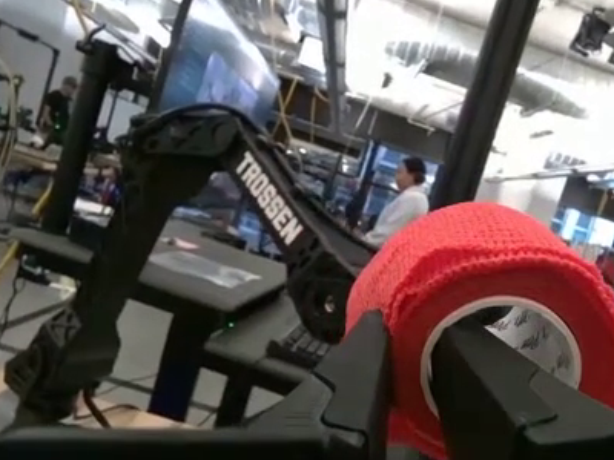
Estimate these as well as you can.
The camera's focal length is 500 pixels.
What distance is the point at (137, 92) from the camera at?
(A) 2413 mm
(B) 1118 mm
B
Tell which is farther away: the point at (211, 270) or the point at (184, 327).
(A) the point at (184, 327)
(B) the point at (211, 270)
B
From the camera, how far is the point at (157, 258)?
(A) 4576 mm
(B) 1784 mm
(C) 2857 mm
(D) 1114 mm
D
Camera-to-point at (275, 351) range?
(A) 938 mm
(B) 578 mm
A
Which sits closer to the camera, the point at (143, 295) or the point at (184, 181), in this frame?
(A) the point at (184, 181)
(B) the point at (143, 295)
A
